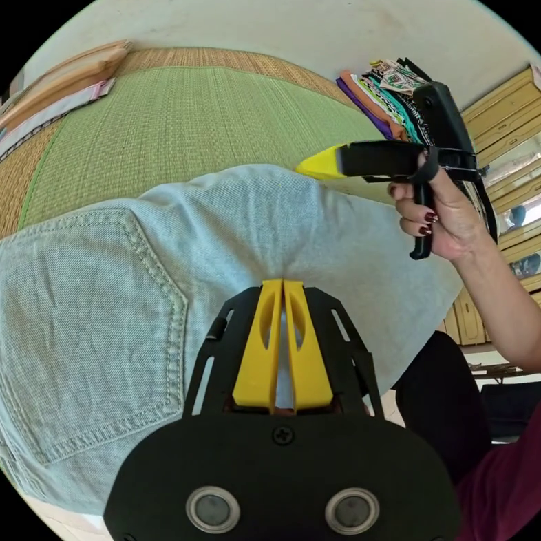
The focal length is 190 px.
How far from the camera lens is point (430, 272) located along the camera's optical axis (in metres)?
0.444

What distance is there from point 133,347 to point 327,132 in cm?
70.9

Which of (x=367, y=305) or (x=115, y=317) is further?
(x=367, y=305)

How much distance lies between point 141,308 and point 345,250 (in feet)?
1.061

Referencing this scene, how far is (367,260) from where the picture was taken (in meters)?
0.346

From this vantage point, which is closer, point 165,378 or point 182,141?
point 165,378

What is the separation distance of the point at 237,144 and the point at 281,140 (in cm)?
12.3

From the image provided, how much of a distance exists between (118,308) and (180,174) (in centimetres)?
22.9

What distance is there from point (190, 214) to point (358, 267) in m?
0.284

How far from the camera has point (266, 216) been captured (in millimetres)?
264

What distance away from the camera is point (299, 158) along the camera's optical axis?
41.4 centimetres

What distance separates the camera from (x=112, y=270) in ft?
0.599

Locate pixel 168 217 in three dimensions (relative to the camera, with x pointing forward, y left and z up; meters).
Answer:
(0.213, 0.122, 0.065)

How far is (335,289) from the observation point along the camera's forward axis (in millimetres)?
294

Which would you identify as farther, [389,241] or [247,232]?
[389,241]

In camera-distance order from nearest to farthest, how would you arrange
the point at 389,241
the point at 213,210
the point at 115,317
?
the point at 115,317, the point at 213,210, the point at 389,241

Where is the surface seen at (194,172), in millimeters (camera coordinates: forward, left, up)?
(297, 130, 168)

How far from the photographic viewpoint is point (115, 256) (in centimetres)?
18.7

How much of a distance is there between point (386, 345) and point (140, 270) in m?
0.401

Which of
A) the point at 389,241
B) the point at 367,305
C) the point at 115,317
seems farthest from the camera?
the point at 389,241

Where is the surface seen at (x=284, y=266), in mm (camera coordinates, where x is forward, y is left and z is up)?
(274, -20, 6)

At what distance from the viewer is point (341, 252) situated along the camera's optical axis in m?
0.325

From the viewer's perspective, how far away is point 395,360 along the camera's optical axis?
0.298 m
